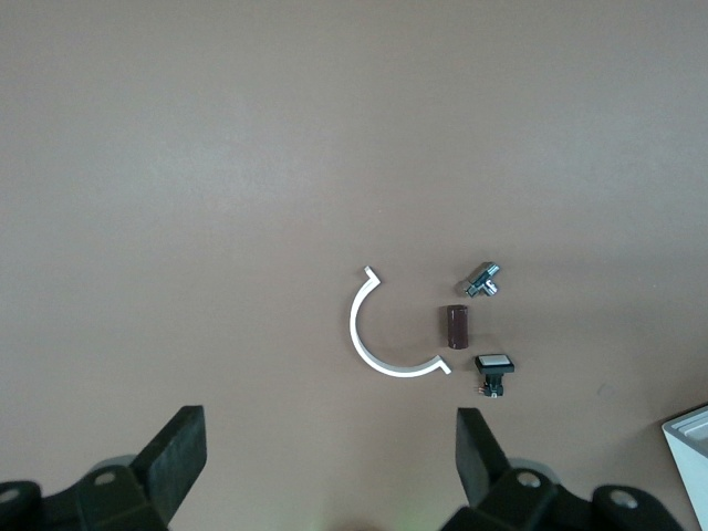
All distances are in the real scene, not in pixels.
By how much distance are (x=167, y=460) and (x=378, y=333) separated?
539 mm

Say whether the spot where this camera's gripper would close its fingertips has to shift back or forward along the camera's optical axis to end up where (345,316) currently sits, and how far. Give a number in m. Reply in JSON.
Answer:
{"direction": "forward", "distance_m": 0.484}

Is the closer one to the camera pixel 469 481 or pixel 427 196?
pixel 469 481

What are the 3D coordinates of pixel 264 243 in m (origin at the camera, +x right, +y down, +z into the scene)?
(-0.136, -0.039, 0.632)

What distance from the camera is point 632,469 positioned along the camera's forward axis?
0.684 meters

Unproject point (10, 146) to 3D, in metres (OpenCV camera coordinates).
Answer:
(-0.500, -0.178, 0.613)

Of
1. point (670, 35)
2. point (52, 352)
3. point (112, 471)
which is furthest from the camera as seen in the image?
point (52, 352)

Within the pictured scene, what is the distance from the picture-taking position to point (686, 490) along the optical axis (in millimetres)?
687

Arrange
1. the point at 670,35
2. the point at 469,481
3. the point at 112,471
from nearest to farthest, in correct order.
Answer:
1. the point at 112,471
2. the point at 469,481
3. the point at 670,35

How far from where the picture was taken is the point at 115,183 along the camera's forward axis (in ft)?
2.033

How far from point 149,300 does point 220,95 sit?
319 mm

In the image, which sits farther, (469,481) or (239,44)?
(239,44)

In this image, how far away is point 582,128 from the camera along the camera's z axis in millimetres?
607

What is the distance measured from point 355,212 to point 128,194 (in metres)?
0.332

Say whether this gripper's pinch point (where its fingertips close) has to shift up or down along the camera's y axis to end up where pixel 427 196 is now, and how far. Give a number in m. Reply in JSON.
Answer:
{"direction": "up", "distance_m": 0.169}

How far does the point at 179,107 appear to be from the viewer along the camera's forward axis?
604 mm

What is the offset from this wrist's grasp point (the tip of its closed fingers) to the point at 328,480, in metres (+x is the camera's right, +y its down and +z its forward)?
(-0.037, 0.277, 0.523)

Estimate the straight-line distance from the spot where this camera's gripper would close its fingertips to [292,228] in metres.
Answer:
0.488

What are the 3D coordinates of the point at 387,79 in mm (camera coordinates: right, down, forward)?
(42, -267, 597)

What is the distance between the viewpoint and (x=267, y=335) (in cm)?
65.2

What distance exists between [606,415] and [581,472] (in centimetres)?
10.4

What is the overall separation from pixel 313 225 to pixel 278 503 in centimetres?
45.5

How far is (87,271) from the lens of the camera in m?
0.639

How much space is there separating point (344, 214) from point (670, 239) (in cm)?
48.5

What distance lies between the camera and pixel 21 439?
0.678 m

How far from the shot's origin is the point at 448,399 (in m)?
0.667
